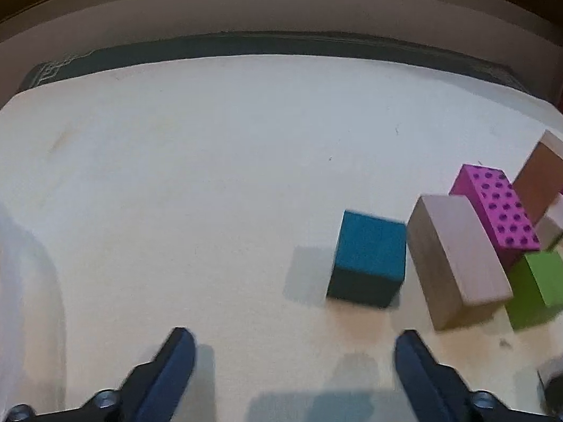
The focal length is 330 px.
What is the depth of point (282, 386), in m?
0.121
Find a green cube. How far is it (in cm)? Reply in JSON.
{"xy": [542, 287], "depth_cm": 11.8}
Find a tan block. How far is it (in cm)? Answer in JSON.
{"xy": [542, 176], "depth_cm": 15.0}
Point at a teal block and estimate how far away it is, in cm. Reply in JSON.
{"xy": [368, 275], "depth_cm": 12.3}
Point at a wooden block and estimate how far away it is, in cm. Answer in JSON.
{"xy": [489, 191], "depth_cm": 15.1}
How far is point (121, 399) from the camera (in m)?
0.070
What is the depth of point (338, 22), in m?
0.379
